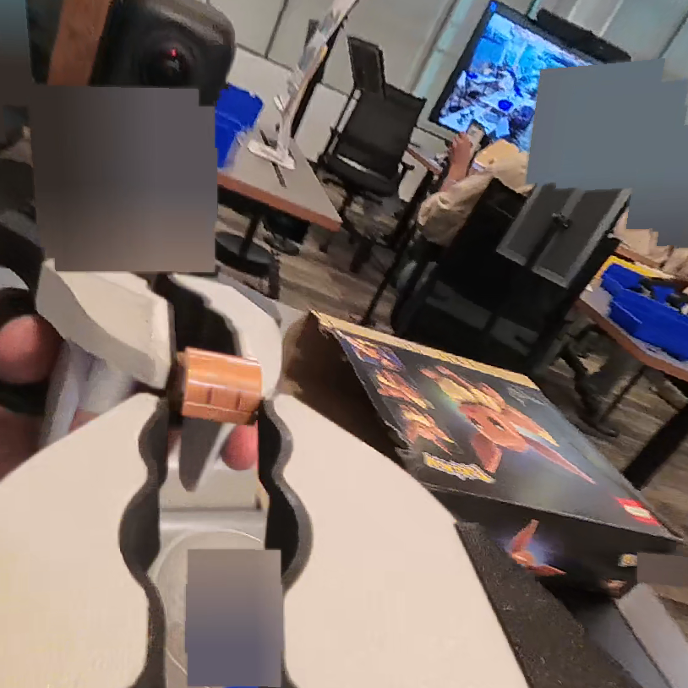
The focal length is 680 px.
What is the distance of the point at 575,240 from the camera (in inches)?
83.34

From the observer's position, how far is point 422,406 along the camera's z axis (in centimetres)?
59.7

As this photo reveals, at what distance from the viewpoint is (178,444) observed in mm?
212

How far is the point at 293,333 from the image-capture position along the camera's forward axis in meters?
0.676

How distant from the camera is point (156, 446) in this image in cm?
11.6

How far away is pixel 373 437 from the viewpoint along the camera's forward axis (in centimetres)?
64.0
